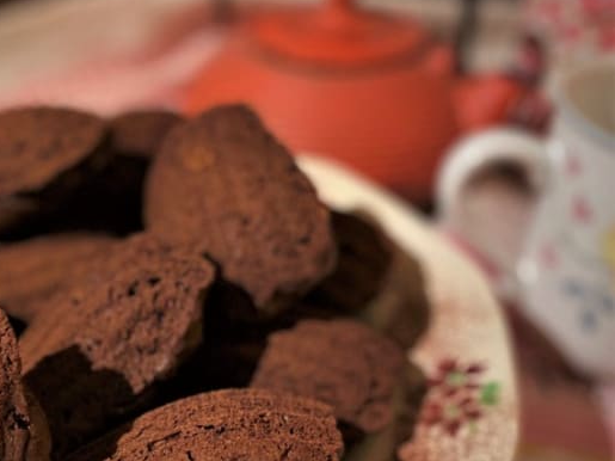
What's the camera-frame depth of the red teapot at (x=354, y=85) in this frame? 60.5 centimetres.
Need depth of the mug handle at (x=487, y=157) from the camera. 53.3 centimetres.
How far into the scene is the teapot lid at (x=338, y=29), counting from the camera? 61.2 centimetres.
